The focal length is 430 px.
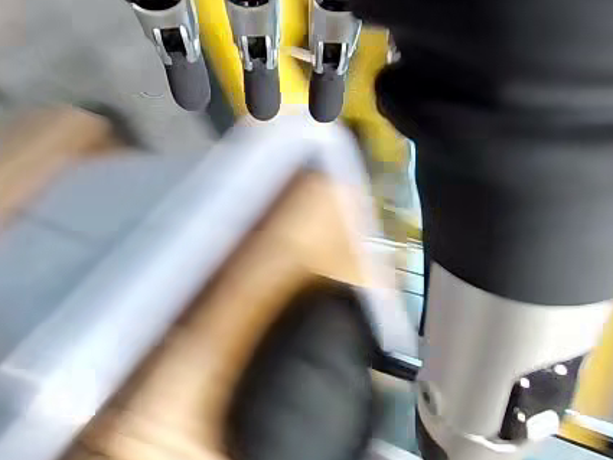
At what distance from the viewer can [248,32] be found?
0.145 metres

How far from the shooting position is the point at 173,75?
15.6cm

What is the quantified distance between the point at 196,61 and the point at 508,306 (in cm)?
13.1

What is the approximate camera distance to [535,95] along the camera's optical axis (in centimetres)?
5.0

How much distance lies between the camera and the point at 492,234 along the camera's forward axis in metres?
0.065

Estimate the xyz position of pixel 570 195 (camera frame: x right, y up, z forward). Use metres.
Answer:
(0.034, 0.005, 0.055)

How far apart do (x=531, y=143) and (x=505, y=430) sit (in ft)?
0.203

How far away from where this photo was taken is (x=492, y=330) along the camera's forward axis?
3.00 inches

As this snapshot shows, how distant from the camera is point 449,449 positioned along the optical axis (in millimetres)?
99

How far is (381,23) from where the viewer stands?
6.1cm

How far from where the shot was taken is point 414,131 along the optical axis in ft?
0.214

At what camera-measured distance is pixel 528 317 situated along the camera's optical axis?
7.1cm

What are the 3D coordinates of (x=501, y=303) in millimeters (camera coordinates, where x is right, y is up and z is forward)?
(32, -12, 72)

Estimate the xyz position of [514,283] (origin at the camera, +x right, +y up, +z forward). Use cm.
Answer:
(3.3, -0.8, 6.8)

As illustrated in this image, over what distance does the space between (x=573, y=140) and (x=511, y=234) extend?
1.6 cm
